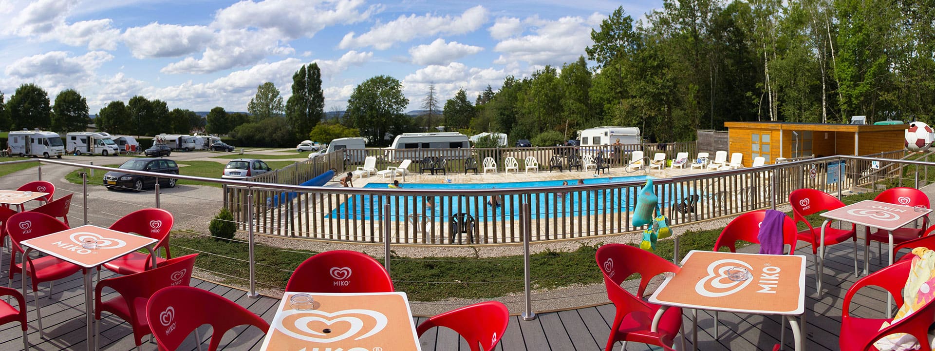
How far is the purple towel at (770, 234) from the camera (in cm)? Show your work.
Endpoints: (773, 209), (769, 254)
Actual size ~ 28.5 cm
Size in pixels = sqrt((773 - 769)**2 + (254 - 209)**2) = 45 px
Focal length ~ 560 px
Distance from the camera = focal length * actual size / size in pixels = 560 * 28.5 / 45 = 354.7 cm
